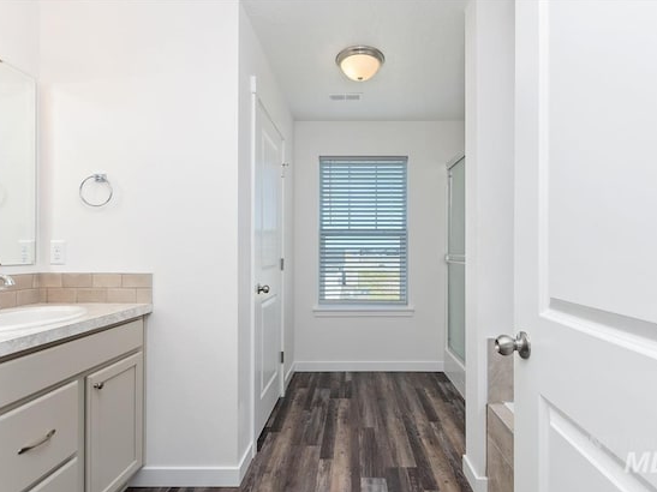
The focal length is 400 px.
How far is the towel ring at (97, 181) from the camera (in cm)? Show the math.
Endpoints: (78, 190), (113, 190)
Physical size ≈ 17.4 cm
Apparent size = 113 - 78 = 35 px
Distance = focal length * physical size / apparent size = 400 * 17.4 / 35 = 198.9 cm
